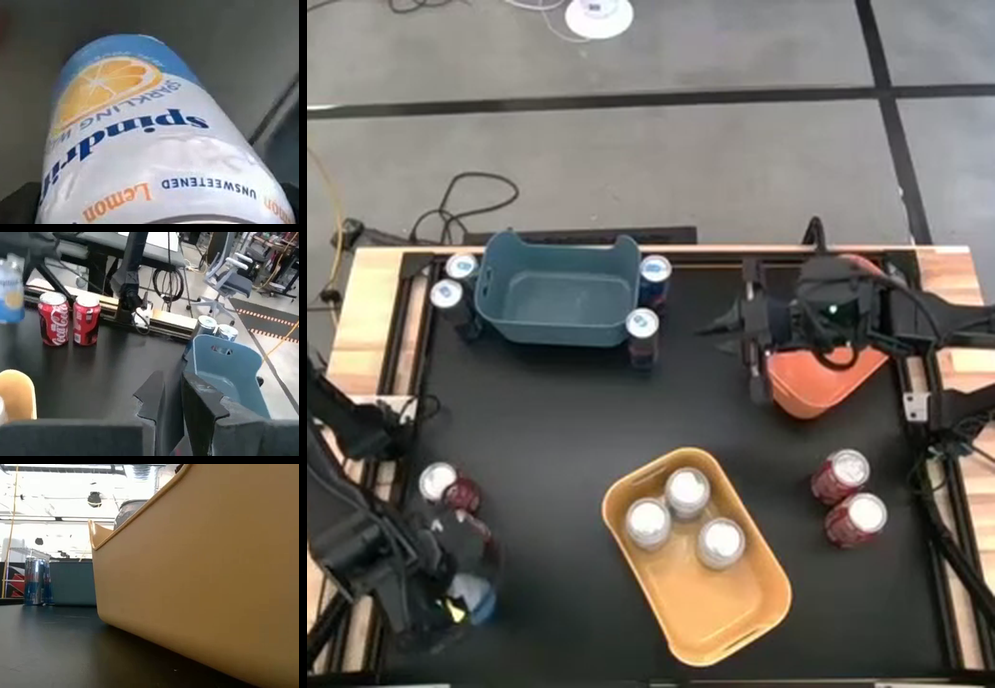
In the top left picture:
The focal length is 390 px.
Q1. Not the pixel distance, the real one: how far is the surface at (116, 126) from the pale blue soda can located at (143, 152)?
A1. ~1.3 centimetres

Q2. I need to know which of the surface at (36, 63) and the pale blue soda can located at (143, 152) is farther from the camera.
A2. The surface at (36, 63)

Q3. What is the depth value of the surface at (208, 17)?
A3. ~22.4 centimetres

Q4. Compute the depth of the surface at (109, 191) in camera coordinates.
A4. ~8.1 centimetres

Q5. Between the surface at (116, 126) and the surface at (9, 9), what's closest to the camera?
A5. The surface at (116, 126)

